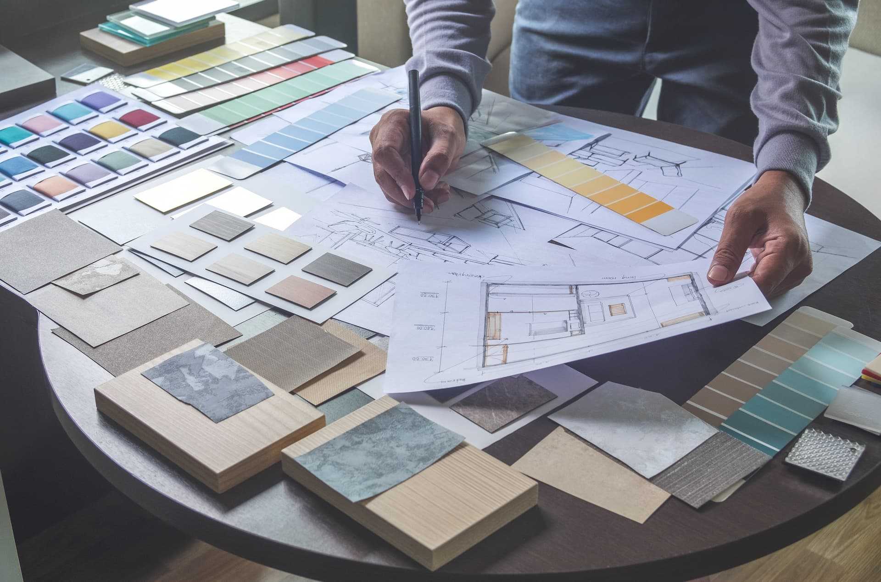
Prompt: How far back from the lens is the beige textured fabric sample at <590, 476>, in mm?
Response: Close to 965 millimetres.

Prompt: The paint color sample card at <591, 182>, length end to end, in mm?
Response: 245 millimetres, roughly.

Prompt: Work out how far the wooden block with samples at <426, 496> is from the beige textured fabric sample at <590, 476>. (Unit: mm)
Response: Around 137 millimetres, point to point.

